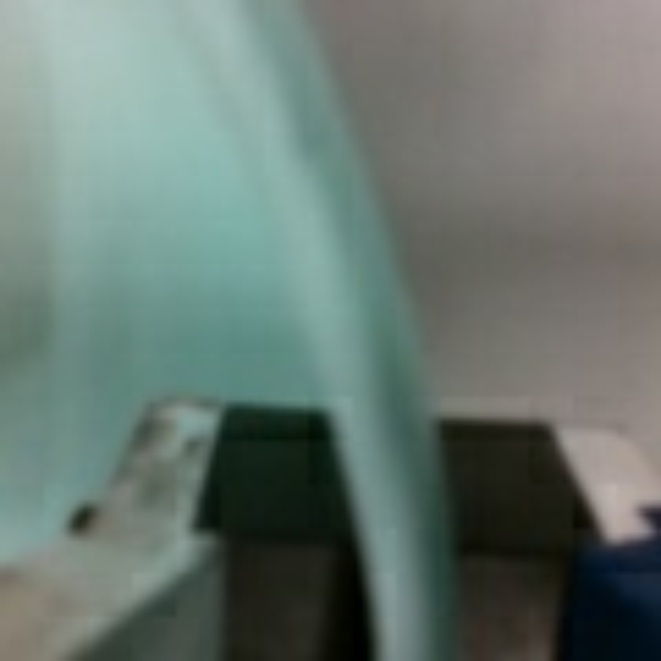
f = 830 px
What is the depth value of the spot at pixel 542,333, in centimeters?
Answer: Roughly 13.9 cm.
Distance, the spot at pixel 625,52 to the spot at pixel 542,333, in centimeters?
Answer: Close to 4.4 cm.
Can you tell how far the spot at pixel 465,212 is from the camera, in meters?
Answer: I'd say 0.131 m.
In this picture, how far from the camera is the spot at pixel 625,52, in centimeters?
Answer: 12.3 cm.
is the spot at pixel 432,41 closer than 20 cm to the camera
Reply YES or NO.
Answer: YES
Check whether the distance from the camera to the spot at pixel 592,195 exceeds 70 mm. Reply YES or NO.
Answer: YES
